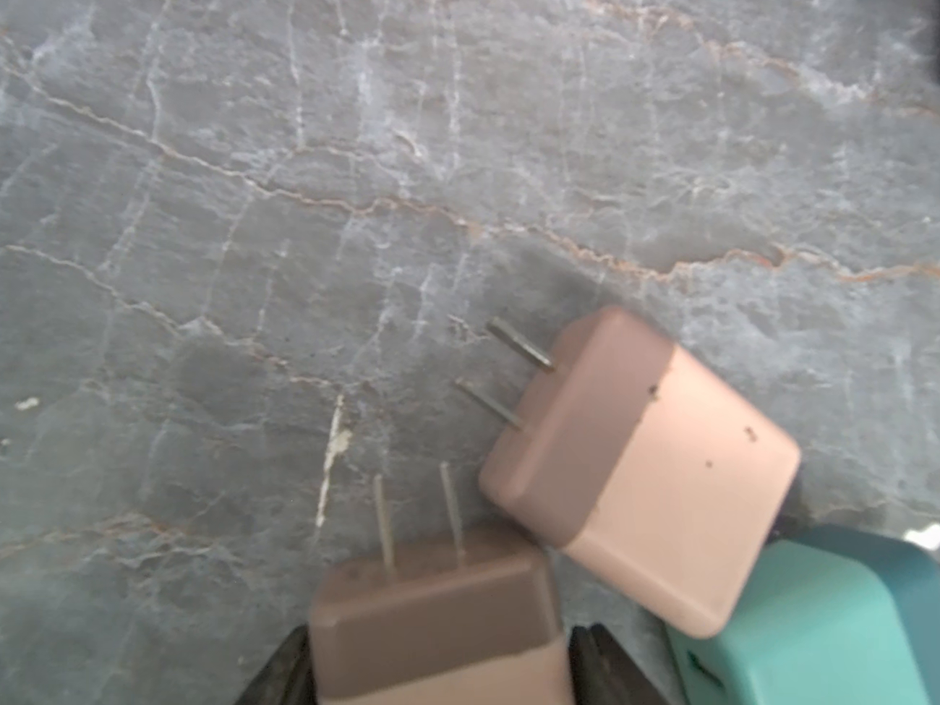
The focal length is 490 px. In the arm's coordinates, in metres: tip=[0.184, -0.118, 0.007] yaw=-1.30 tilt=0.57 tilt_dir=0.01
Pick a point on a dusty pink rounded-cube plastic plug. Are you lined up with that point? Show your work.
Dusty pink rounded-cube plastic plug: at (432, 690)
Where the gripper would land: (445, 645)
Error right in the image ≈ -0.006 m
Error up in the image ≈ 0.003 m
Image right, in the arm's axes = (cos(yaw), sin(yaw)) = (cos(-1.30), sin(-1.30)) = (0.267, -0.964)
Image up, in the arm's axes = (-sin(yaw), cos(yaw)) = (0.964, 0.267)
Move = error right × image right + error up × image up = -0.006 × (0.267, -0.964) + 0.003 × (0.964, 0.267) = (0.001, 0.007) m
Goal = tip + move = (0.184, -0.118) + (0.001, 0.007) = (0.185, -0.111) m
Distance to move = √(0.001² + 0.007²) = 0.007 m
Lined up (within 0.02 m)? 0.007 < 0.02, so yes
